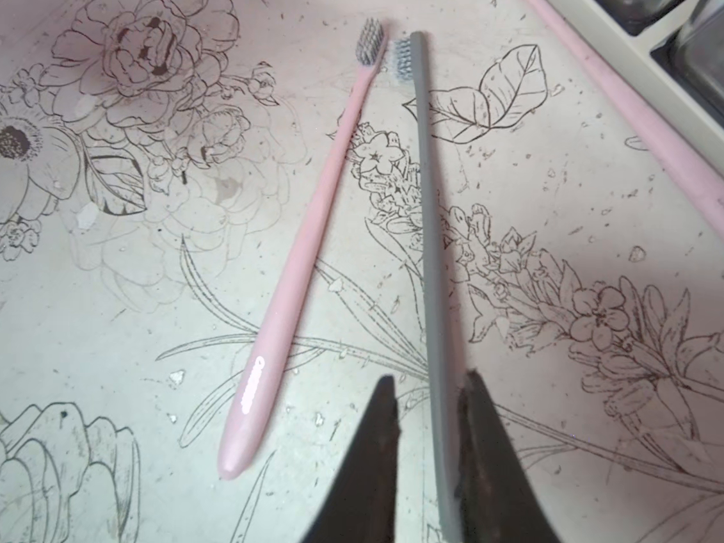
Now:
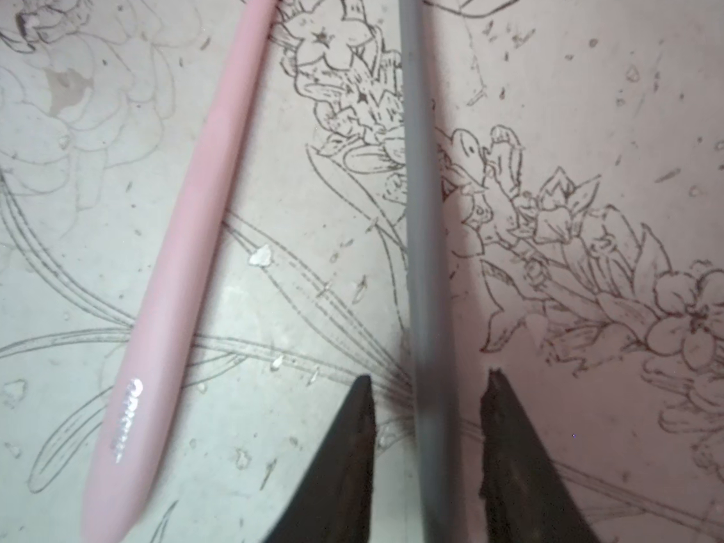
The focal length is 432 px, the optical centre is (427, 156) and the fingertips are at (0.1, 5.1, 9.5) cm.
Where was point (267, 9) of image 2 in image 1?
[345, 143]
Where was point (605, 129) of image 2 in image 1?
[537, 204]
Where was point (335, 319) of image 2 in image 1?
[379, 324]
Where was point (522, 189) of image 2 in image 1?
[491, 240]
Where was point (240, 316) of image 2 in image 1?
[321, 323]
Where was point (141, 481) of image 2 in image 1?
[255, 436]
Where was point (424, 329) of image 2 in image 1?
[433, 325]
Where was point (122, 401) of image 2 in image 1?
[247, 381]
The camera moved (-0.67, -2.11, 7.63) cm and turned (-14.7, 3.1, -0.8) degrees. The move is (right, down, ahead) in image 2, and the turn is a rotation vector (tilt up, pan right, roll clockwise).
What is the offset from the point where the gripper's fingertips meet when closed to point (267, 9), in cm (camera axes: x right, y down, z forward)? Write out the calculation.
Match in image 1: (345, 143)
Lens distortion: small
With the camera's turn undone = (345, 143) rotated by (14.7, -3.1, 0.8) degrees = (317, 26)
Disparity in x = 317 - 267 = 50 px
Pixels from centre = 317 - 427 = -110 px
Depth = (focal length * move right - pixels from centre * move ahead) / disparity = (432 * (-0.67) - (-110) * 7.63) / 50 = (-289.44 - (-839.3)) / 50 = 549.86 / 50 = 11.0 cm
Right of the camera: about -4.1 cm
Down from the camera: about -3.5 cm
Offset = (right, down, depth) - fingertips = (-4.1, -3.5, 11.0) - (0.1, 5.1, 9.5) = (-4.2, -8.6, 1.5) cm
If I closed now, would that point be between the fingertips? no
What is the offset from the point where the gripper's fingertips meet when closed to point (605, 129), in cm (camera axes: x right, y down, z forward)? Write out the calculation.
Match in image 1: (537, 204)
Lens distortion: small
With the camera's turn undone = (537, 204) rotated by (14.7, -3.1, 0.8) degrees = (513, 94)
Disparity in x = 513 - 605 = -92 px
Pixels from centre = 513 - 427 = 86 px
Depth = (focal length * move right - pixels from centre * move ahead) / disparity = (432 * (-0.67) - 86 * 7.63) / (-92) = (-289.44 - 656.18) / (-92) = -945.62 / (-92) = 10.3 cm
Right of the camera = (x - centre x) * depth / focal length = (605 - 427) * 10.3 / 432 = 4.2 cm
Down from the camera = (y - centre y) * depth / focal length = (129 - 156) * 10.3 / 432 = -0.6 cm
Offset = (right, down, depth) - fingertips = (4.2, -0.6, 10.3) - (0.1, 5.1, 9.5) = (4.1, -5.7, 0.8) cm
If I closed now, would that point be between the fingertips? no
